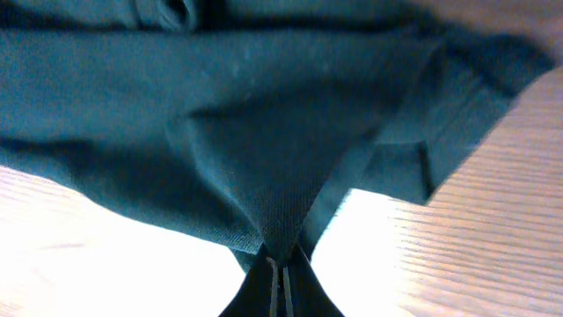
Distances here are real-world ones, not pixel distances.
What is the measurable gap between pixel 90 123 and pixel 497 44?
0.254 m

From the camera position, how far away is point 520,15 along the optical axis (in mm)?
134

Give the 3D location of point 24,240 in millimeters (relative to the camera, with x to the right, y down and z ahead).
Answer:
(-246, 81, 273)

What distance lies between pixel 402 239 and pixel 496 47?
117 mm

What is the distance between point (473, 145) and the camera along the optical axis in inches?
6.03

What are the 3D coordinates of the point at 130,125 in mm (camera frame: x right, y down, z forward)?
(-104, -22, 199)

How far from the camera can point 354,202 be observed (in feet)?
0.594

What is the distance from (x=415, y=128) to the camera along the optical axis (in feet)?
0.508

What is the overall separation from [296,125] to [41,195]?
9.50 inches

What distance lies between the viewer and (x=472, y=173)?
159 mm

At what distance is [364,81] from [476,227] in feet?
0.359

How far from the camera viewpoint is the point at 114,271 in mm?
254

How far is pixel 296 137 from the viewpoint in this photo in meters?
0.161

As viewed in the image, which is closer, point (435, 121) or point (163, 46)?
point (435, 121)

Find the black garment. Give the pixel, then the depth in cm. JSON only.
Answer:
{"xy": [263, 140], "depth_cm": 16.4}

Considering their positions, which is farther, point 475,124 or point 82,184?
point 82,184

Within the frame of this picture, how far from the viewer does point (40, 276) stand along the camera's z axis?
0.931 feet

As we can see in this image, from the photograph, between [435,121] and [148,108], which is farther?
[148,108]
